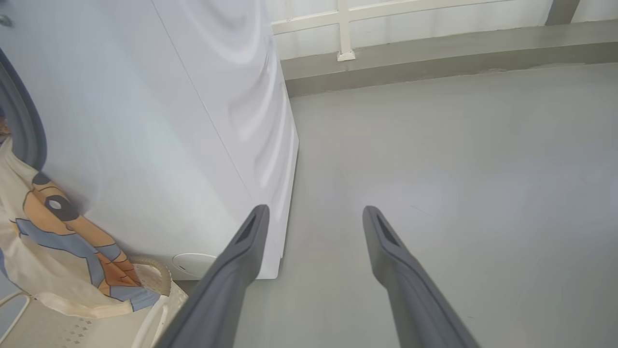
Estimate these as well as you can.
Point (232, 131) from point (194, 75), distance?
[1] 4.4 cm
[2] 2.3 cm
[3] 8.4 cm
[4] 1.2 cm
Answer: [3]
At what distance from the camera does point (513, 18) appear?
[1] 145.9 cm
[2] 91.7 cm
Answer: [2]
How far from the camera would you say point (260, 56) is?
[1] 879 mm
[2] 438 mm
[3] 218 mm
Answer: [2]
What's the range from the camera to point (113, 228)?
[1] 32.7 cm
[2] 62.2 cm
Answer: [1]
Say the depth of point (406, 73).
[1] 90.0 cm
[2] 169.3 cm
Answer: [1]
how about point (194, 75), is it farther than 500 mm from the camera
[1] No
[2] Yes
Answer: [1]
